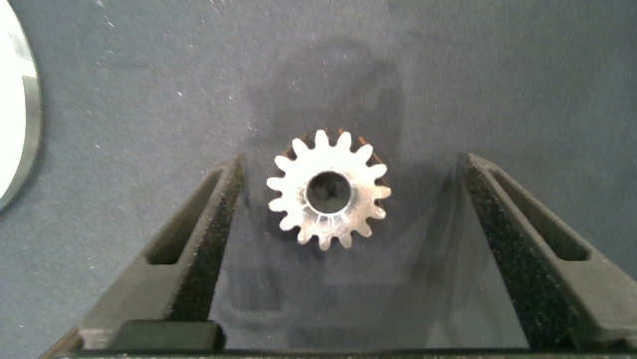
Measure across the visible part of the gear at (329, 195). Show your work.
True size ≈ 3.8 cm
Endpoints: (324, 131), (333, 236)
Size in the image = sqrt((333 - 324)^2 + (236 - 131)^2) = 105 px
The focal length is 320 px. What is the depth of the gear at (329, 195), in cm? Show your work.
Depth = focal length * true size / size in the image = 320 * 3.8 / 105 = 11.6 cm
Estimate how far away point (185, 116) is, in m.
0.13
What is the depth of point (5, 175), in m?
0.13
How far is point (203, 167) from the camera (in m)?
0.14
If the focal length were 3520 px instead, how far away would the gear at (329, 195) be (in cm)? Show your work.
Depth = focal length * true size / size in the image = 3520 * 3.8 / 105 = 127.4 cm
